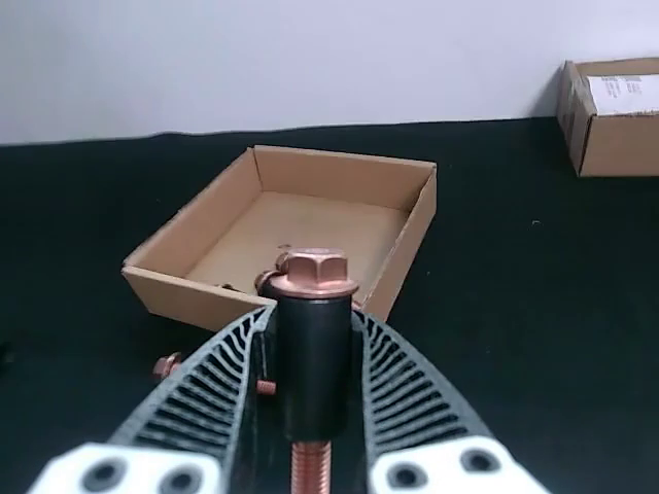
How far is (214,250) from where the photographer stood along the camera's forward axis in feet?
1.267

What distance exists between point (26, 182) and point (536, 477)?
61.1 cm

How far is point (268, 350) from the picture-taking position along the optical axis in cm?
11.6

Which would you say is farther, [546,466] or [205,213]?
[205,213]

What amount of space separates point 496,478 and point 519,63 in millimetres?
435

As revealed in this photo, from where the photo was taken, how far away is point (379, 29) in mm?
434

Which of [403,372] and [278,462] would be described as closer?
[403,372]

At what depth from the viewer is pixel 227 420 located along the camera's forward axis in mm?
89

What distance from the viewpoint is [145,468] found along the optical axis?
75 millimetres

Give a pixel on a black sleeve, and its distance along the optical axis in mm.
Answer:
(310, 369), 115 mm

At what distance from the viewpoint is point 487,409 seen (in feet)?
0.778

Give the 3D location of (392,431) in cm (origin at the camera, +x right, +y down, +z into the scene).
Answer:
(1.3, 3.6, 8.8)

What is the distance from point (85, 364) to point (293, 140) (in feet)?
0.965

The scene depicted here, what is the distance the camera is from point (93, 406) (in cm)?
29.1

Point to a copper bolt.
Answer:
(312, 270)

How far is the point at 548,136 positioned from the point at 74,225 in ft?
1.569

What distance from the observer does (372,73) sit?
46.0 centimetres

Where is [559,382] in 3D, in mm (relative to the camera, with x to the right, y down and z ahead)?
(121, 73, 241)

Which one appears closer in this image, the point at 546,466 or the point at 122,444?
the point at 122,444
